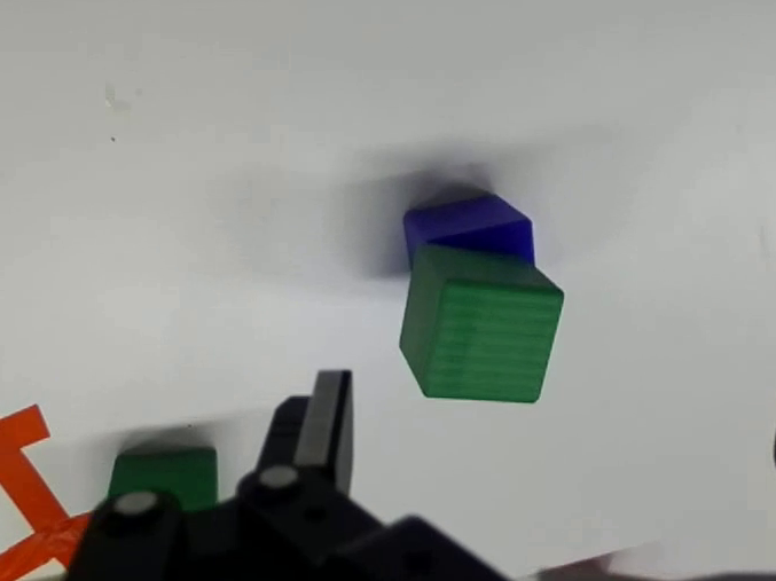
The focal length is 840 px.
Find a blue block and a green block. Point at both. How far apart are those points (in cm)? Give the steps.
Blue block: at (480, 226), depth ≈ 36.0 cm
Green block: at (480, 320), depth ≈ 31.4 cm
Offset in the image plane ≈ 3.9 cm
Depth offset = 36.0 - 31.4 = 4.6 cm
Straight-line distance = √(offset in the image plane² + depth offset²) = √(3.9² + 4.6²) = 6.0 cm
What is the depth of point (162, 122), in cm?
35.7
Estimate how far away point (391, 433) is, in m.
0.44
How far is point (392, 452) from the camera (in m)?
0.44
